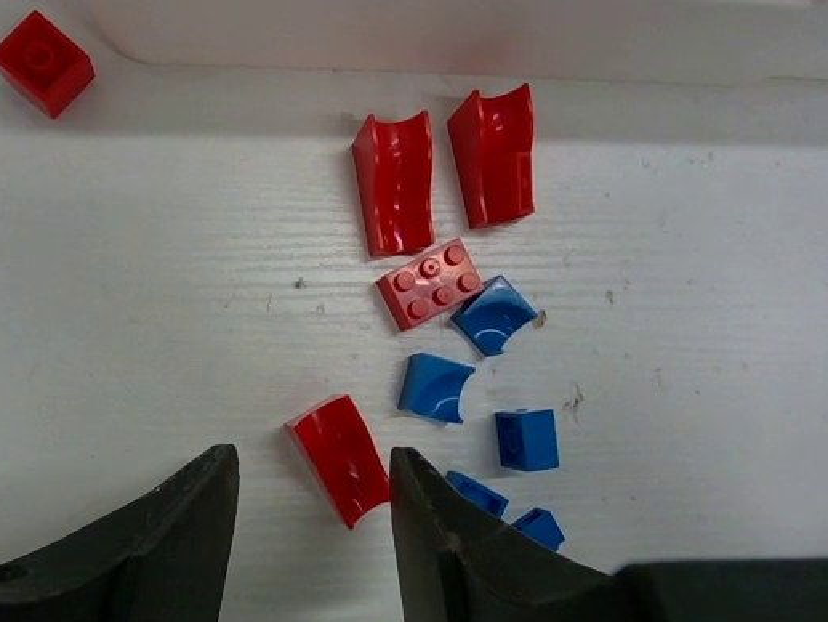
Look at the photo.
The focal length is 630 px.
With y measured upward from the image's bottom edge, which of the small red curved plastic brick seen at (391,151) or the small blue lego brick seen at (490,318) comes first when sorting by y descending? the small red curved plastic brick
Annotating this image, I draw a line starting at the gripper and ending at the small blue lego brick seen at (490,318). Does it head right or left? right
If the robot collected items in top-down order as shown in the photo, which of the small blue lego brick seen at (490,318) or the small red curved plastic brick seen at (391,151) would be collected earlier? the small red curved plastic brick
